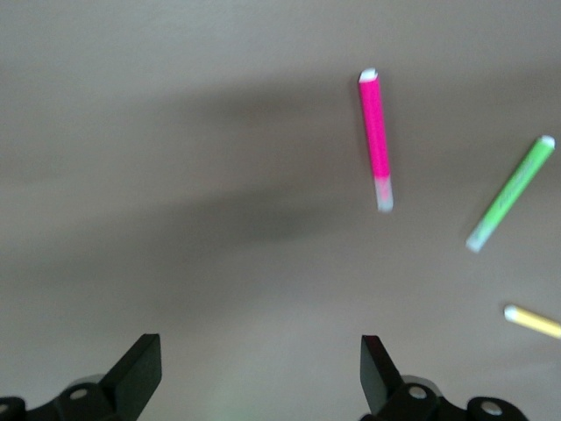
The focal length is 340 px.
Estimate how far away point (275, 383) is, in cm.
45.2
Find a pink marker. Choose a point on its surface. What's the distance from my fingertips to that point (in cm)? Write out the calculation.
Where the fingertips would meet: at (261, 342), depth ≈ 16.4 cm
Pink marker: at (369, 83), depth ≈ 27.7 cm
Forward = object depth - fingertip depth = 27.7 - 16.4 = 11.3 cm
Right of the fingertips ≈ 8.1 cm
Down from the fingertips ≈ -16.9 cm
Distance = √(forward² + right² + down²) = √(11.3² + 8.1² + (-16.9)²) = 21.9 cm
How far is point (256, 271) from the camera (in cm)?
35.8
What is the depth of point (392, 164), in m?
0.321
